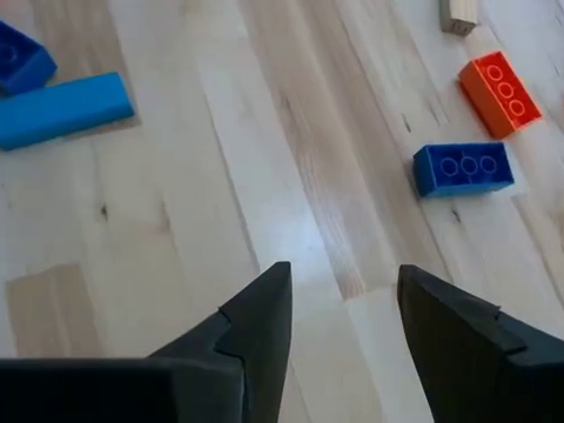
Depth reading at the spot at x=115, y=51? 261 mm.
I need the actual distance from the spot at x=261, y=163 to the spot at x=559, y=115, not the on-screen one. 262 mm.
Depth-wise, which is further back, the spot at x=261, y=163 or the spot at x=242, y=300? The spot at x=261, y=163.
Report the point-to-point distance between the spot at x=364, y=317 and the spot at x=394, y=401. 52 mm.
depth from camera for the spot at x=364, y=317 238 mm.
